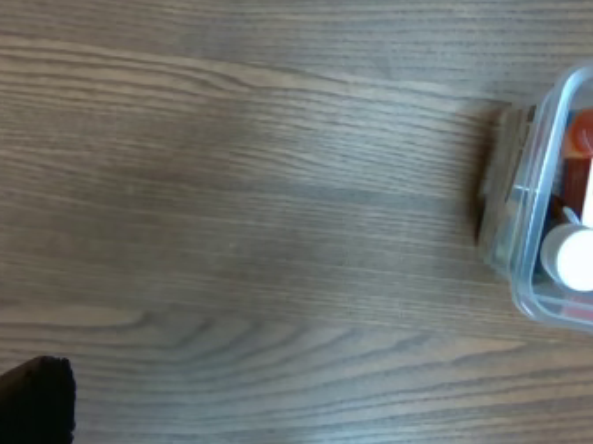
point 195,229 depth estimate: 14.5 inches.
point 283,441 to point 195,229 dist: 6.0 inches.
point 389,289 ↔ point 34,11 distance: 11.0 inches.
point 138,205 depth (from camera): 14.4 inches.
depth of point 112,43: 13.9 inches.
point 34,11 range from camera: 13.8 inches.
